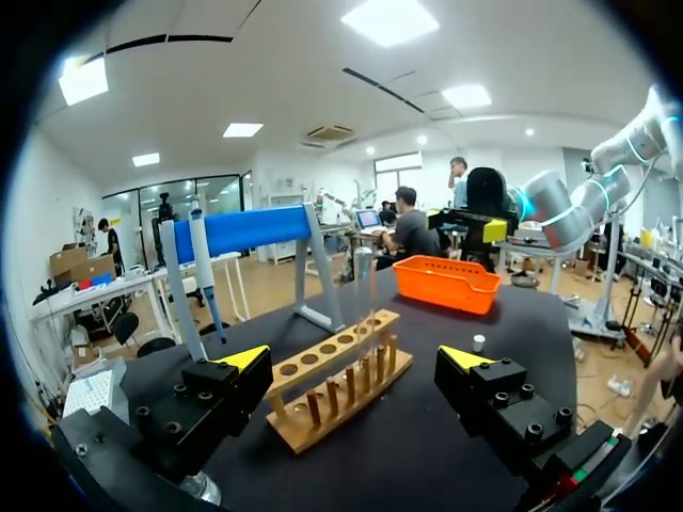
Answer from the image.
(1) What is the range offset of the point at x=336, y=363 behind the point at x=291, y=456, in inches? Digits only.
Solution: 7.2
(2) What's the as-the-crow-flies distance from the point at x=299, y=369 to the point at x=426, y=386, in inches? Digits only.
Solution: 7.6
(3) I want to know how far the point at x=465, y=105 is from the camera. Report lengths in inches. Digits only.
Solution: 93.3
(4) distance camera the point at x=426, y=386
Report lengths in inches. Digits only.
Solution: 11.7
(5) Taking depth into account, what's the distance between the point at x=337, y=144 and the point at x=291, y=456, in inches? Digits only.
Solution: 210.9
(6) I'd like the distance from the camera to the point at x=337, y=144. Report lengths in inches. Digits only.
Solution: 181.5
